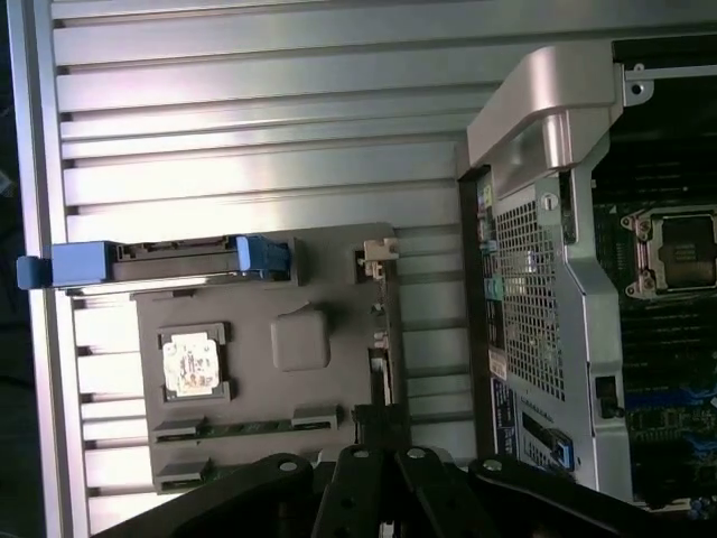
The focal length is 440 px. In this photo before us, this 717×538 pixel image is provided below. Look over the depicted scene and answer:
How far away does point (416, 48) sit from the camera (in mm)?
375

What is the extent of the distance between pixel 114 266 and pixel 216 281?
1.94 inches

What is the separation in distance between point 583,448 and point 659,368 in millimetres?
195

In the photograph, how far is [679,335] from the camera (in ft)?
1.17

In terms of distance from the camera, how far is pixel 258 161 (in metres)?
0.37

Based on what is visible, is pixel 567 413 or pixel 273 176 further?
pixel 273 176

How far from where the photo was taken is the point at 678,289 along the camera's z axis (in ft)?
1.16

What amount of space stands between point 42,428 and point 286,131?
1.067ft

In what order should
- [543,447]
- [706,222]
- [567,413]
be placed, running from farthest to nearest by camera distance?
1. [706,222]
2. [543,447]
3. [567,413]

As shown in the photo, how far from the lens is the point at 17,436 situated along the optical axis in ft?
3.85

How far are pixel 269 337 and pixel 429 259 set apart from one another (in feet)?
0.49

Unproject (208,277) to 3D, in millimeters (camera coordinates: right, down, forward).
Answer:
(-74, 1, 220)

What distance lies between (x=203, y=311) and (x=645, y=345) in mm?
363

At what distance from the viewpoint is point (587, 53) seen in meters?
0.20

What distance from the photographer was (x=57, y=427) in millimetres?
370

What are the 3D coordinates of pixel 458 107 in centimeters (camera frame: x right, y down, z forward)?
(8.7, -14.3, 37.5)

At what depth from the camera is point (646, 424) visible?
357 millimetres

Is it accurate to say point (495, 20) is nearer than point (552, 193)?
No

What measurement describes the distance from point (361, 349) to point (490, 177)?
16.7 cm

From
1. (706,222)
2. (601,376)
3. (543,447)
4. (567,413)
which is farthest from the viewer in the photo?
(706,222)

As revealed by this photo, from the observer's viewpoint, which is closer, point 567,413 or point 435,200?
point 567,413

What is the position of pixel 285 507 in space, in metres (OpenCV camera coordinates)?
(-0.016, 0.050, 0.095)

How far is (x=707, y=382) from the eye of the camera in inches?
14.08
